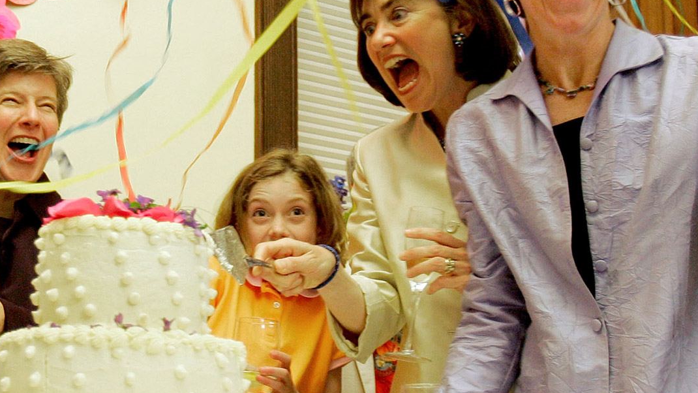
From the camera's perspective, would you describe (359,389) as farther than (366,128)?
No

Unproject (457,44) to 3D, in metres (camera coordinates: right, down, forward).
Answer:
(0.21, -0.30, 1.91)

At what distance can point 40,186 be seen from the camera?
1.25m

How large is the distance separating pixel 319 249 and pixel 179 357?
0.40 m

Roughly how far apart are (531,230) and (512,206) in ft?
0.17

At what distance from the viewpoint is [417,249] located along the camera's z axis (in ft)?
5.20

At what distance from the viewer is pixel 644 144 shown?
137cm

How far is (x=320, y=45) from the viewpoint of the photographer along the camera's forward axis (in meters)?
3.30

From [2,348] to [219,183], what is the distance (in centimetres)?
156

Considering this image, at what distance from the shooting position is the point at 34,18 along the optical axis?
2552 millimetres

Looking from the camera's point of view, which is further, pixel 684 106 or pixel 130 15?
pixel 130 15

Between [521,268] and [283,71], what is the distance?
1.81 meters

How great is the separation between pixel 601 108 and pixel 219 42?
178 centimetres

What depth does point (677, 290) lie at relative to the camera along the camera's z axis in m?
1.30

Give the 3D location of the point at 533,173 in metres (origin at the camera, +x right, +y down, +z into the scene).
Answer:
(0.27, -0.03, 1.43)

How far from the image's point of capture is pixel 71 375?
1287 millimetres

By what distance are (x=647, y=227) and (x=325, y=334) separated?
0.96 m

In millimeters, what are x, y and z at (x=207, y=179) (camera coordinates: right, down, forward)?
(-429, -52, 2856)

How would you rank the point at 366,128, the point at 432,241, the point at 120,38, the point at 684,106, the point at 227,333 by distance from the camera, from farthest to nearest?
the point at 366,128 > the point at 120,38 > the point at 227,333 > the point at 432,241 > the point at 684,106

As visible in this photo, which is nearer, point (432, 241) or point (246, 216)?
point (432, 241)

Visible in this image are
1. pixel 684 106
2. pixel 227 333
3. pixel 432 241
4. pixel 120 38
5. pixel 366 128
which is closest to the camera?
pixel 684 106

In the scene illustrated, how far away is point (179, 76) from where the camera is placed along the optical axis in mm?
2875

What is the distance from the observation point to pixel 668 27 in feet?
11.7
